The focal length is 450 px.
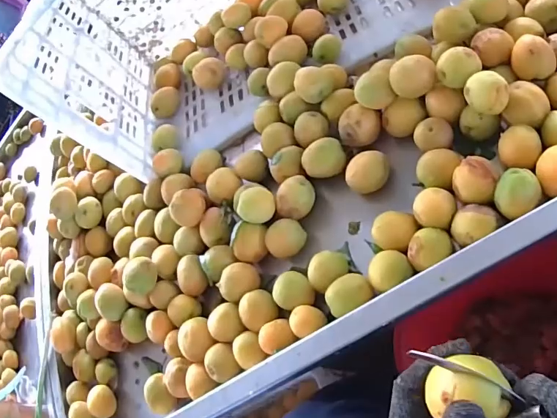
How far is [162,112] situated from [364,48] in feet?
1.13

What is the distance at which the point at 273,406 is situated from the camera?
0.70 metres

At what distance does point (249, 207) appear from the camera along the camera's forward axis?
0.52m

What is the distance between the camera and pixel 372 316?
1.272ft

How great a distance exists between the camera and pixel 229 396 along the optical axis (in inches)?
17.91

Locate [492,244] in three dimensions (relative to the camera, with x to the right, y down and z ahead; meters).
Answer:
(0.180, 0.029, 0.351)

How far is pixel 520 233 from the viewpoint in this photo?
0.34 metres

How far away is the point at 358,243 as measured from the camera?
1.605 feet

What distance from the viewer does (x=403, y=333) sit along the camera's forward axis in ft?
1.86

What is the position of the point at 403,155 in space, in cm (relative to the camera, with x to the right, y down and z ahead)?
(14.2, -6.2, 50.7)

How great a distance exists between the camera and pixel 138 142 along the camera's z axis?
2.236 ft

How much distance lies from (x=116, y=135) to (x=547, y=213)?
1.879 feet

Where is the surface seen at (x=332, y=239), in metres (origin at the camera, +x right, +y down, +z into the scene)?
(0.063, 0.035, 0.520)

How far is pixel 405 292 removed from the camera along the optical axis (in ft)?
1.24
